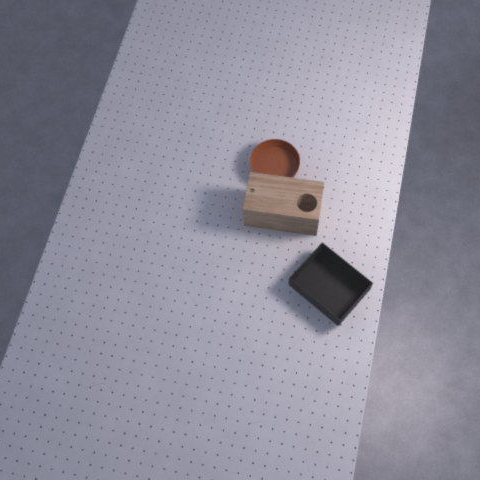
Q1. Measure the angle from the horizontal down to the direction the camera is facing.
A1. 68 degrees

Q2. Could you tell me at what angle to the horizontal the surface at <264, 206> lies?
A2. 2 degrees

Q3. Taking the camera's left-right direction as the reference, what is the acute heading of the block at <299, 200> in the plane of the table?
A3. 10 degrees

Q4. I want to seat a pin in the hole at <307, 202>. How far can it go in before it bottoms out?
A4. 3.6 cm

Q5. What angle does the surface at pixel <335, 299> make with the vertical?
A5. 90 degrees

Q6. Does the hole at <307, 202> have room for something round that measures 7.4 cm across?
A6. no

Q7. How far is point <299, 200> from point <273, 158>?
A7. 12.7 cm

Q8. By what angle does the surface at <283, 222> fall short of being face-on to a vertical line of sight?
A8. 90 degrees

